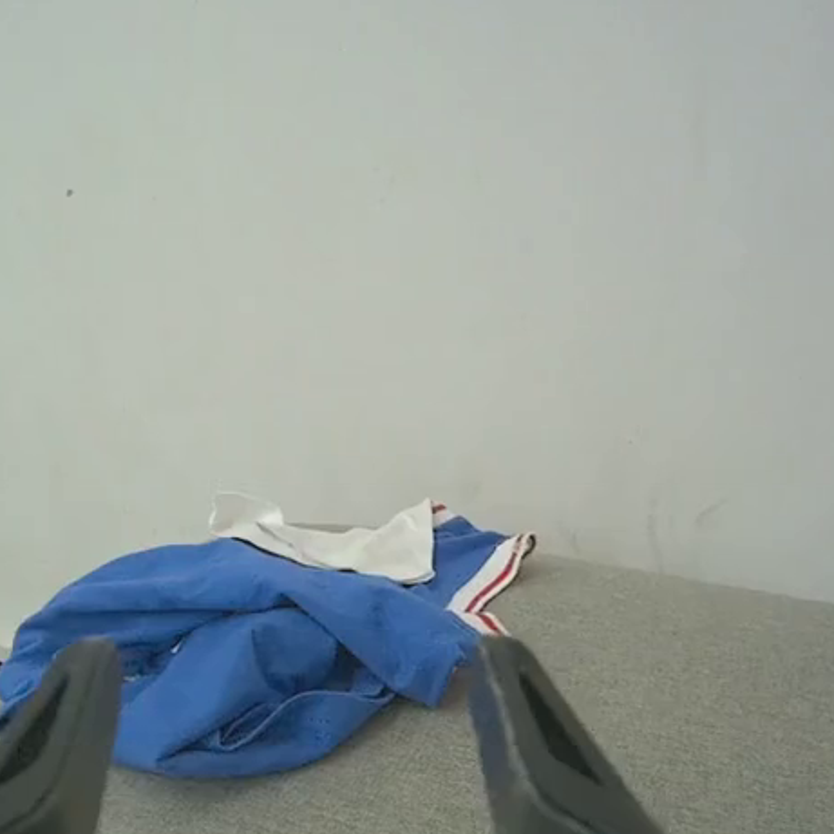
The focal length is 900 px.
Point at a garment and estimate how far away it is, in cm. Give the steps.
Position in the image: (391, 550)
Endpoints: (212, 534), (430, 542)
Apparent size = sqrt((430 - 212)^2 + (542 - 534)^2) = 218 px
True size: about 12.8 cm
Depth = focal length * true size / apparent size = 900 * 12.8 / 218 = 52.8 cm
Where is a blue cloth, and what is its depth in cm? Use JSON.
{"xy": [270, 644], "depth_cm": 38.1}
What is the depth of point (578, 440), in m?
0.673
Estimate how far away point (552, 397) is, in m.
0.670
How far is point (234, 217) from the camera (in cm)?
73.4
